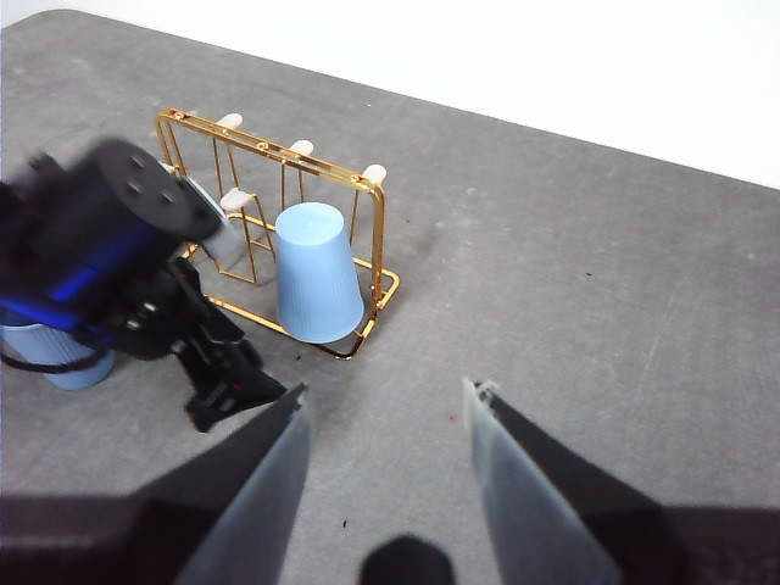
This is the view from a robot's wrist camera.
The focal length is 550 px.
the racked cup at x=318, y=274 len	12.7 centimetres
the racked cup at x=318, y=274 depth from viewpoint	44.5 centimetres
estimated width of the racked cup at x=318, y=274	6.8 centimetres
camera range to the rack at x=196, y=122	50.9 centimetres
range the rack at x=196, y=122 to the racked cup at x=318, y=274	19.7 centimetres
